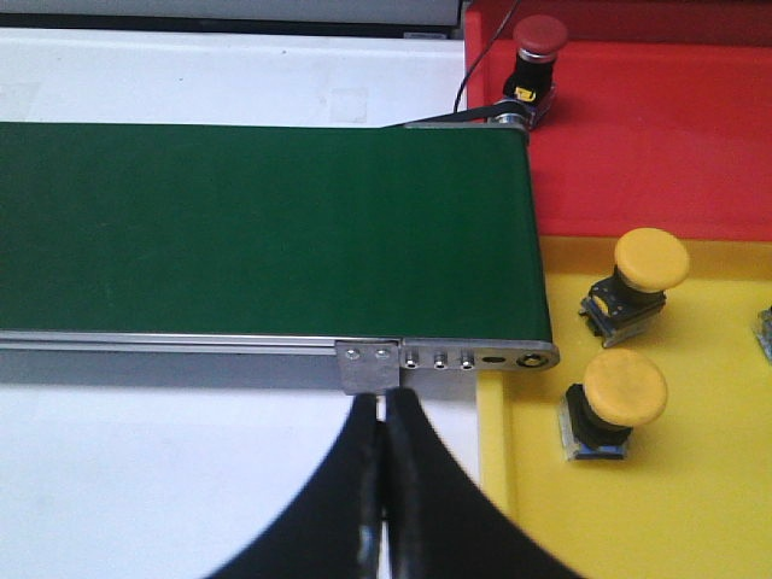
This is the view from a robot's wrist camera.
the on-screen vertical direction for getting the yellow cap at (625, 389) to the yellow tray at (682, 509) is down
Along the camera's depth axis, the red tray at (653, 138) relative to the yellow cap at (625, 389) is farther.
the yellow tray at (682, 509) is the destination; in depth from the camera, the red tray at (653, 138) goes closer
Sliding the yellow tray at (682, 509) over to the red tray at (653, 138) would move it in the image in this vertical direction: up.
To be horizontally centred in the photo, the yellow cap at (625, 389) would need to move left.
